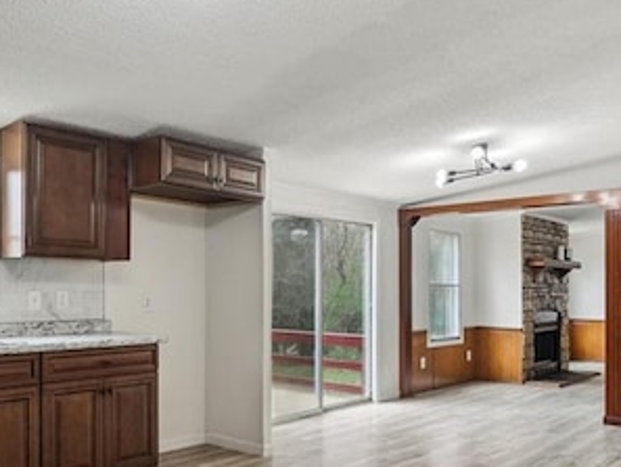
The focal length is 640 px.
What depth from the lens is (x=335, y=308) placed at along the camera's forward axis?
6654 mm

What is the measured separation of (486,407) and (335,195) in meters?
2.77

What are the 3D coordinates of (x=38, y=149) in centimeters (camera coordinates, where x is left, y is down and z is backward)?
(162, -49, -385)

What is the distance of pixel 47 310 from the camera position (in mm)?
4095

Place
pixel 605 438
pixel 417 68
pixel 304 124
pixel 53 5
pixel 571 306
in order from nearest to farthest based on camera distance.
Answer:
pixel 53 5, pixel 417 68, pixel 304 124, pixel 605 438, pixel 571 306

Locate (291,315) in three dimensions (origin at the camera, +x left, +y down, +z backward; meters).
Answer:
(0.18, 0.79, -6.07)

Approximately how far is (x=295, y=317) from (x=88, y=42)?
3629 millimetres

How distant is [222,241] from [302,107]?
1.42 meters

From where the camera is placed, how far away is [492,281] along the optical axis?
907 cm

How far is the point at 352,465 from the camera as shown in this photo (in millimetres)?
4435

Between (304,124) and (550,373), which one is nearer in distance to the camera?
(304,124)

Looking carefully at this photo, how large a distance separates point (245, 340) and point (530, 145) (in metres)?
2.72

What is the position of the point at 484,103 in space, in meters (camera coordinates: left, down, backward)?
(-1.12, -0.82, -4.32)

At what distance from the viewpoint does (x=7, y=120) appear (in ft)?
12.5

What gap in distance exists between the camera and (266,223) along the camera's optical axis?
486cm

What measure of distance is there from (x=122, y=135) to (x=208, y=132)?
562 mm

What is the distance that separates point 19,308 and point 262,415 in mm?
1862

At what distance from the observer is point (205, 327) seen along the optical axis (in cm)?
513

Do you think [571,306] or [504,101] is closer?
[504,101]

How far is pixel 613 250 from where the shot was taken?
6.32m

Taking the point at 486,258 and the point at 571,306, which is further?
the point at 571,306

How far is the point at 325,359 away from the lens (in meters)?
6.59

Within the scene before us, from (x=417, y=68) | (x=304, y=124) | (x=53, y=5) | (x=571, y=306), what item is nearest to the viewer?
(x=53, y=5)
